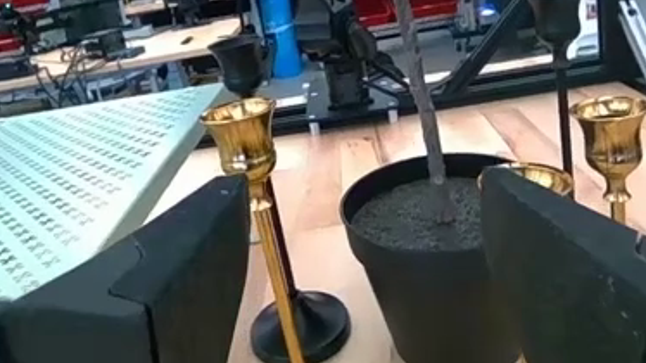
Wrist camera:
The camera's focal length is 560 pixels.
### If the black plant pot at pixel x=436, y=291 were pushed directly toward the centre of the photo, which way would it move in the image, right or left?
Left

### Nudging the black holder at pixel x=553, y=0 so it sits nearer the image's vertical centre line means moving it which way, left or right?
Left

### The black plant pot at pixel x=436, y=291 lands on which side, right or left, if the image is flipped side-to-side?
Left

